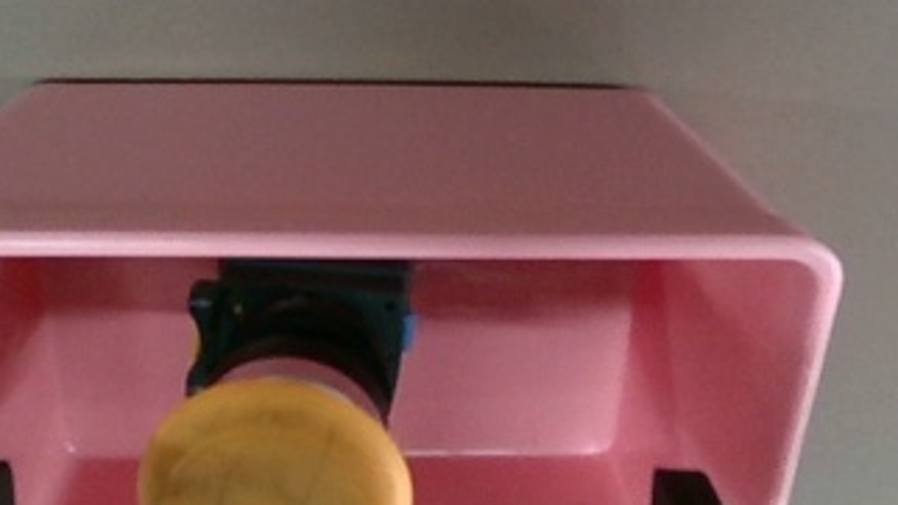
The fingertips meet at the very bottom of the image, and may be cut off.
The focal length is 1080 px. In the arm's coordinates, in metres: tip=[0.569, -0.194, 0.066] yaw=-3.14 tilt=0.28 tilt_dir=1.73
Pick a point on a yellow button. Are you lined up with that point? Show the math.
Yellow button: at (274, 486)
Spot straight below the gripper: (343, 494)
Error right in the picture ≈ -0.009 m
Error up in the picture ≈ 0.013 m
Picture right, in the arm's axes = (cos(yaw), sin(yaw)) = (cos(-3.14), sin(-3.14)) = (-1.000, -0.002)
Picture up, in the arm's axes = (-sin(yaw), cos(yaw)) = (0.002, -1.000)
Move = error right × picture right + error up × picture up = -0.009 × (-1.000, -0.002) + 0.013 × (0.002, -1.000) = (0.009, -0.013) m
Goal = tip + move = (0.569, -0.194) + (0.009, -0.013) = (0.578, -0.207) m
Distance to move = √(0.009² + (-0.013)²) = 0.016 m
Lined up (within 0.02 m)? 0.016 < 0.02, so yes
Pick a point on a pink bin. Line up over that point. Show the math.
Pink bin: at (626, 319)
Spot straight below the gripper: (343, 494)
Error right in the picture ≈ 0.060 m
Error up in the picture ≈ -0.016 m (as if seen from straight overhead; perspective puts the point's pixel above the landing spot)
Picture right, in the arm's axes = (cos(yaw), sin(yaw)) = (cos(-3.14), sin(-3.14)) = (-1.000, -0.002)
Picture up, in the arm's axes = (-sin(yaw), cos(yaw)) = (0.002, -1.000)
Move = error right × picture right + error up × picture up = 0.060 × (-1.000, -0.002) + (-0.016) × (0.002, -1.000) = (-0.060, 0.016) m
Goal = tip + move = (0.569, -0.194) + (-0.060, 0.016) = (0.509, -0.178) m
Distance to move = √((-0.060)² + 0.016²) = 0.062 m
Lined up before moving (within 0.02 m)? 0.062 ≥ 0.02, so no
